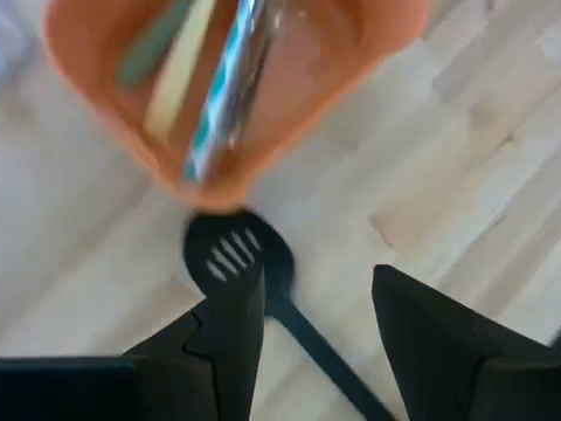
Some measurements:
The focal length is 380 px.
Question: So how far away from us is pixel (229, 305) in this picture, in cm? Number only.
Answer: 7.8

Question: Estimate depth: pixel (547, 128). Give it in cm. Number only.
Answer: 36.0

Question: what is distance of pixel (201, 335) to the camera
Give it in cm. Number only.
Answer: 6.5

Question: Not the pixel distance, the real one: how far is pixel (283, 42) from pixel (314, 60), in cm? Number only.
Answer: 2.8

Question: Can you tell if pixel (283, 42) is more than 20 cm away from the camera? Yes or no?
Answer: Yes

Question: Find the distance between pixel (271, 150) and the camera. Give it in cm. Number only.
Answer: 28.4

